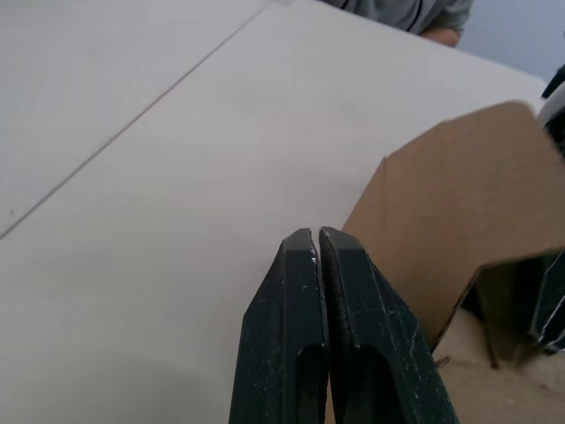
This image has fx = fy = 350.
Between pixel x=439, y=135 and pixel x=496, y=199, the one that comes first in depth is pixel x=496, y=199.
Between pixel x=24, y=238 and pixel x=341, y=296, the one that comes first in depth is pixel x=341, y=296.
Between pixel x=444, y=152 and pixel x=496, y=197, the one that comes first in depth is pixel x=496, y=197.
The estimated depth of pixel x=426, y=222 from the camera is 9.7 centimeters.
